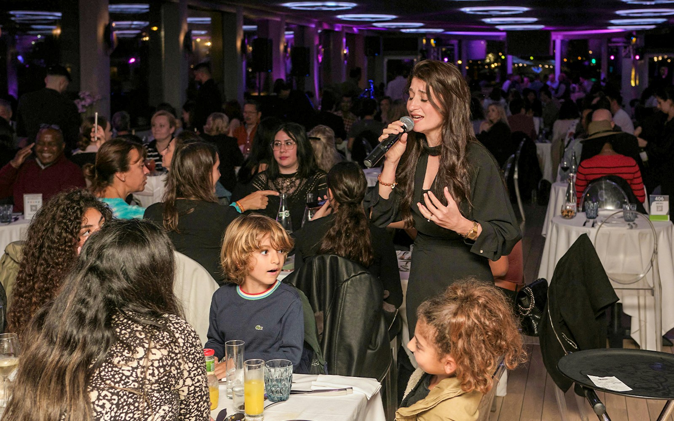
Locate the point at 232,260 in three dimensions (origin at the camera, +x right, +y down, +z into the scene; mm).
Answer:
(-358, 172, 2441)

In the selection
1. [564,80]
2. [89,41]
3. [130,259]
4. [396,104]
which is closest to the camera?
[130,259]

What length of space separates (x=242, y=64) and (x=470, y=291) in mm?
13512

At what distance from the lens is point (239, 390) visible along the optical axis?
1.94 meters

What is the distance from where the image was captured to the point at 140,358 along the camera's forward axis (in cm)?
144

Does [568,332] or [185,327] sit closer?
[185,327]

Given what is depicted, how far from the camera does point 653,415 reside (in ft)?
11.8

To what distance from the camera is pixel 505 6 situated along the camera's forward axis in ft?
47.7

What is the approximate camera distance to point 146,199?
5.69 m

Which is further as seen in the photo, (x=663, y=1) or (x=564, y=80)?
(x=564, y=80)

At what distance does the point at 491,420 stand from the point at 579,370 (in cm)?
132

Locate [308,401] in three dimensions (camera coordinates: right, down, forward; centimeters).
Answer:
(-8, 53, 197)

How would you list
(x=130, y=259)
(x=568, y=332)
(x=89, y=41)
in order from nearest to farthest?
(x=130, y=259) < (x=568, y=332) < (x=89, y=41)

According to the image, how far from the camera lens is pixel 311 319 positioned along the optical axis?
257 cm

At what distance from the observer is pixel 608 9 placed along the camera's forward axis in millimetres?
15250

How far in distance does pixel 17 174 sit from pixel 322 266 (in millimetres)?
3300

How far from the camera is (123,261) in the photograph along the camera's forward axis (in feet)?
4.84

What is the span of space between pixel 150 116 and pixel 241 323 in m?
10.2

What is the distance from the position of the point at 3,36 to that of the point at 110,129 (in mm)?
4324

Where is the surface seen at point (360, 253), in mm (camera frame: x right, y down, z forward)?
(103, 189, 3148)

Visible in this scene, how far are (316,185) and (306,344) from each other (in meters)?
2.00

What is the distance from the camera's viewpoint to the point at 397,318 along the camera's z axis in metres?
3.45

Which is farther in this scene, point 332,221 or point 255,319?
point 332,221
